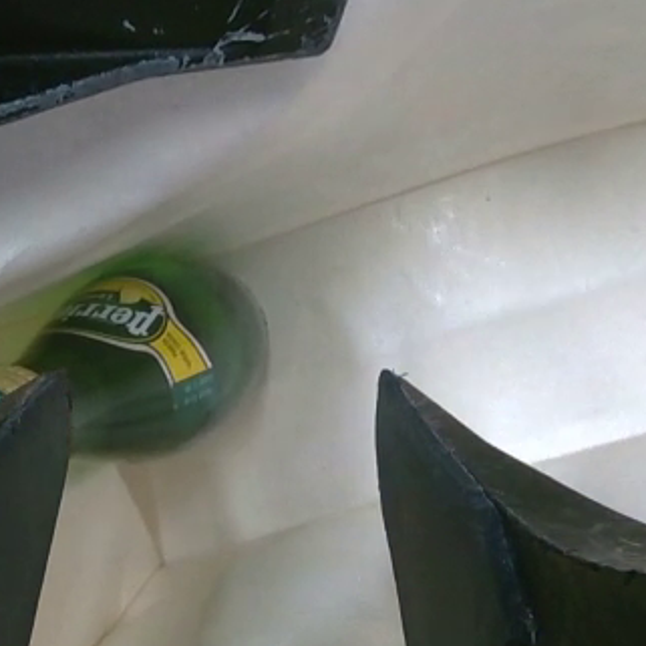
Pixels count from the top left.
[INFO] lateral gap from the jaws to the bottle (inches; use signs: + is left): 0.8
[INFO] TCP advance needed to reach the bottle (inches): 2.0
